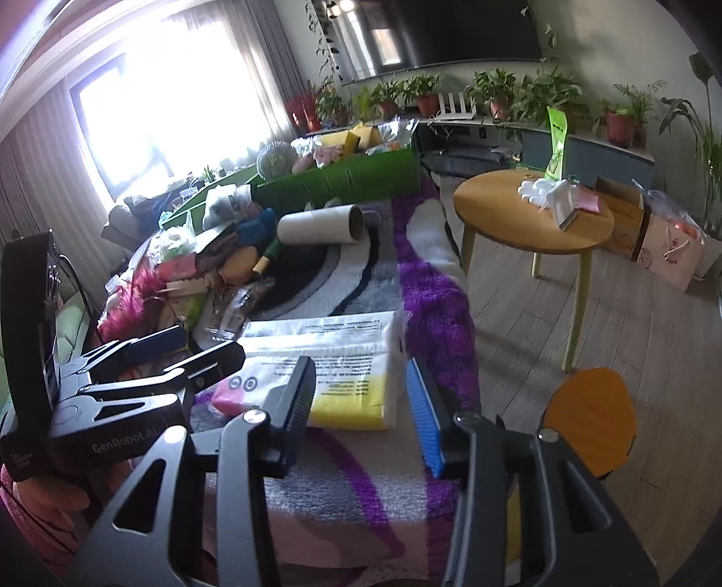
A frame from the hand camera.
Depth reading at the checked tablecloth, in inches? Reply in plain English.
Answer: I don't see a checked tablecloth.
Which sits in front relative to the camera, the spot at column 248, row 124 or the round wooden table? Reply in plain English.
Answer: The round wooden table is closer.
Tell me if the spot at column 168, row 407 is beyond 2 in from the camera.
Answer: yes
